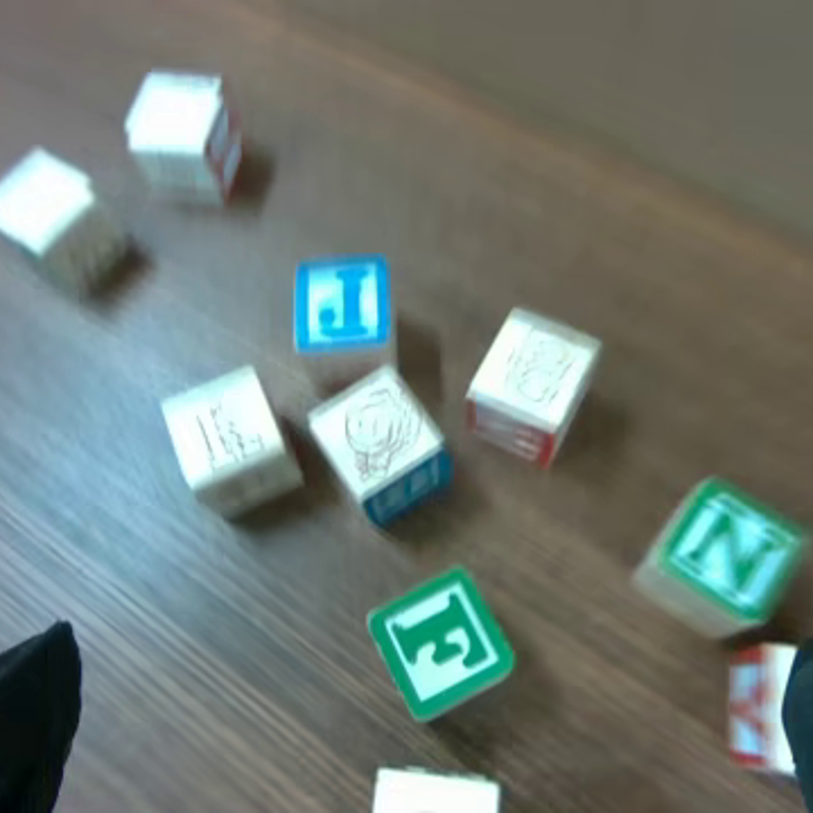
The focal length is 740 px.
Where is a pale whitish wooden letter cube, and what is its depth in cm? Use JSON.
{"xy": [238, 464], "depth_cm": 21.6}
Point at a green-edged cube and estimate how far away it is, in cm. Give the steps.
Location: (443, 644)
Edges: (411, 590), (469, 697)
Size in the image = √((469 − 411)² + (697 − 590)²) = 122 px
Real size ≈ 3.1 cm
Depth = focal length × real size ÷ size in the image = 740 × 3.1 ÷ 122 = 18.8 cm
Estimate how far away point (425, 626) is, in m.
0.192
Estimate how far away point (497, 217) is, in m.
0.284
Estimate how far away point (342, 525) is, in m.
0.235
